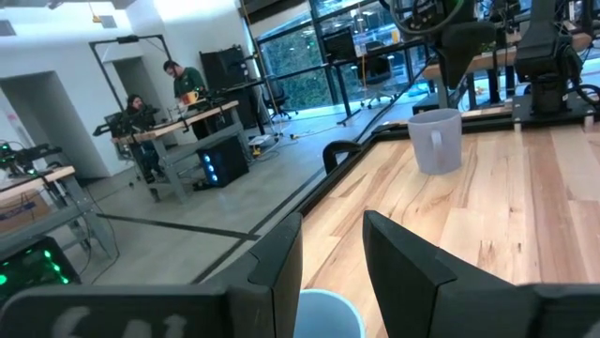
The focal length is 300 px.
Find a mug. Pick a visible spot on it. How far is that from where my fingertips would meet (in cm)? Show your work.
Where the fingertips would meet: at (331, 224), depth ≈ 11.0 cm
Mug: at (436, 125), depth ≈ 51.7 cm
Ahead = object depth − fingertip depth = 51.7 − 11.0 = 40.7 cm
Right of the fingertips ≈ 21.8 cm
Down from the fingertips ≈ -9.8 cm
Total distance = √(ahead² + right² + down²) = √(40.7² + 21.8² + (-9.8)²) = 47.2 cm
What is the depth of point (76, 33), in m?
4.601
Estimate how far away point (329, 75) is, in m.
5.005
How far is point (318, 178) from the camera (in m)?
2.981
